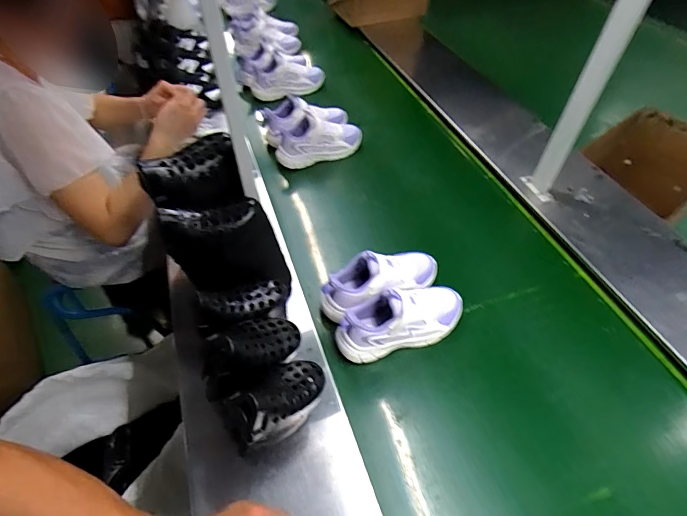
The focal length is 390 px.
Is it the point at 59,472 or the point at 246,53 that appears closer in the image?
the point at 59,472

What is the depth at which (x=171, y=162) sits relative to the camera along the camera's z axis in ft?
1.89

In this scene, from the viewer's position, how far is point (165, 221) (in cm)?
54.6

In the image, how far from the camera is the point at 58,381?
1.00 meters

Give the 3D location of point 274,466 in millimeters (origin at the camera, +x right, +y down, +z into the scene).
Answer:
(-99, 298, 562)

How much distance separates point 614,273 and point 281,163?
80.8 cm

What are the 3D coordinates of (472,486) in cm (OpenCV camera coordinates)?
(18.9, 33.6, 57.8)

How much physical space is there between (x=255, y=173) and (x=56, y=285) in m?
0.67

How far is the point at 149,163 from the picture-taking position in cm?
56.2

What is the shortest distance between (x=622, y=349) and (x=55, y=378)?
4.168 feet

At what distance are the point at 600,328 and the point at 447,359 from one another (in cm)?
29.5

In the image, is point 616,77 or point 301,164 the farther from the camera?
point 616,77

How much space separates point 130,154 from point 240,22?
61.6 centimetres

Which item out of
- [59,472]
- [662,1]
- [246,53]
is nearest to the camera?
[59,472]

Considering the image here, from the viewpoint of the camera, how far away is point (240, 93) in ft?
4.23

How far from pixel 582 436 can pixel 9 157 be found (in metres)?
1.06

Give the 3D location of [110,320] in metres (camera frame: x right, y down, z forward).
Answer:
(-0.883, 0.239, 1.490)

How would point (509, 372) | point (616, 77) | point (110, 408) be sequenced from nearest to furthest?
point (509, 372), point (110, 408), point (616, 77)

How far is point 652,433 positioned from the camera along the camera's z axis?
0.60 m

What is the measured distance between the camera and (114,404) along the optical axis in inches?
41.57

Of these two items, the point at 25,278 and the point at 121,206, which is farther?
the point at 25,278

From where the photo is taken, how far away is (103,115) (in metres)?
1.07

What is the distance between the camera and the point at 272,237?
597 millimetres
